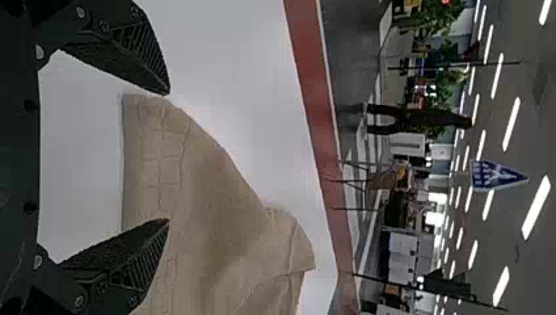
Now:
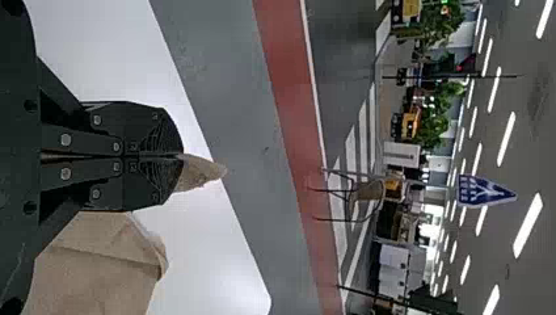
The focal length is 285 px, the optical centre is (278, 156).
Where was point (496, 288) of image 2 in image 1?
[506, 270]
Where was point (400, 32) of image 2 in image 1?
[402, 22]
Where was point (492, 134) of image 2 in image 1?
[496, 120]
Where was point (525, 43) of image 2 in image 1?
[528, 31]
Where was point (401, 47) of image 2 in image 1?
[402, 38]
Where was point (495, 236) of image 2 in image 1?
[502, 220]
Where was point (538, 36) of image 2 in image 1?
[541, 22]
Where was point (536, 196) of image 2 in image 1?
[544, 178]
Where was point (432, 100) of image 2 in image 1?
[433, 89]
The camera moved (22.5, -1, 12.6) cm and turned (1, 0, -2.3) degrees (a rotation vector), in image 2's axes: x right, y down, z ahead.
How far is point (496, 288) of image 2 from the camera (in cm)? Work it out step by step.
In image 1: (506, 270)
Lens distortion: small
With the camera's turn undone = (506, 270) rotated by (-1, 0, 2.3) degrees = (503, 285)
Shift in x = 503 - 496 = 7 px, too small to triangulate
Estimated depth ~ 529.1 cm
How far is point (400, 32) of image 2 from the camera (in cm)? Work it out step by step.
In image 1: (402, 22)
Lens distortion: small
With the camera's turn undone = (402, 22) rotated by (-1, 0, 2.3) degrees = (406, 33)
Shift in x = 406 - 400 = 6 px, too small to triangulate
Estimated depth ~ 764.2 cm
